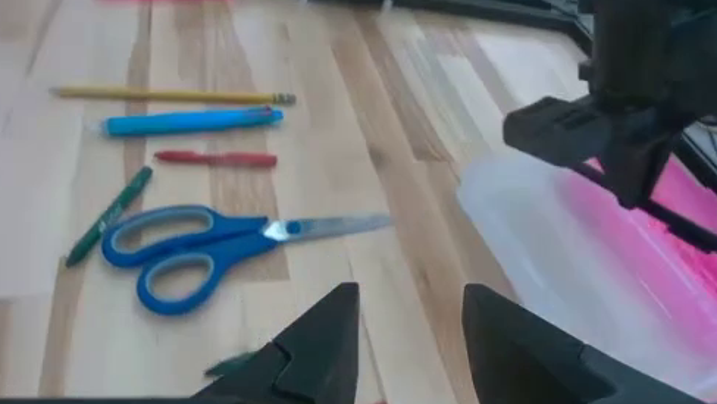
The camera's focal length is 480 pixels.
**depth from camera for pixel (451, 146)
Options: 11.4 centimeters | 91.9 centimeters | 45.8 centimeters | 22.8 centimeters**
45.8 centimeters

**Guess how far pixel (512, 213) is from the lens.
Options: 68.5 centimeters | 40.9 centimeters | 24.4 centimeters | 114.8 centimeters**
40.9 centimeters

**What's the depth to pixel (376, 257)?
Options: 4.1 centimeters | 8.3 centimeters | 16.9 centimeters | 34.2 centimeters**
34.2 centimeters

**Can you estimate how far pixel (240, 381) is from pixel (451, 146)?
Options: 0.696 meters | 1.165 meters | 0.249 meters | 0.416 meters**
0.416 meters

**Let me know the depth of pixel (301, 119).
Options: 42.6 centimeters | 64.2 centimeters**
42.6 centimeters

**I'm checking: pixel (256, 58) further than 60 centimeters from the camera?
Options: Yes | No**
No

